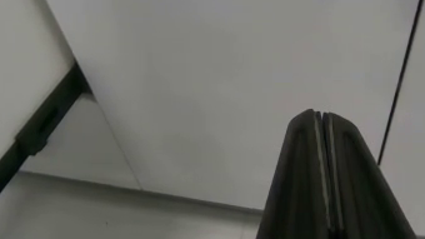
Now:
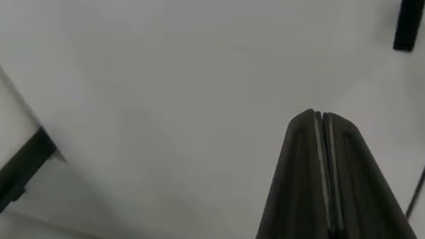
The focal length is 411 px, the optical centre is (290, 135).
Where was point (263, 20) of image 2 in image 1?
out of view
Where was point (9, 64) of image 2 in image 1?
out of view
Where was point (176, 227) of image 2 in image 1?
[192, 160]
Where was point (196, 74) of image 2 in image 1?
out of view
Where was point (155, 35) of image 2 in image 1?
out of view
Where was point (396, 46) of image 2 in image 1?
out of view
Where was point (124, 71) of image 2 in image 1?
out of view
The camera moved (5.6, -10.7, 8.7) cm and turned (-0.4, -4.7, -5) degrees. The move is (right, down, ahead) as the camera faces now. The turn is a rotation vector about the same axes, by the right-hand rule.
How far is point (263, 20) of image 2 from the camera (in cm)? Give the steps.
Match in image 1: out of view, so can't triangulate
Estimated depth: about 25.7 cm
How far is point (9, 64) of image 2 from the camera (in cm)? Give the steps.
Match in image 1: out of view, so can't triangulate
Estimated depth: about 38.1 cm
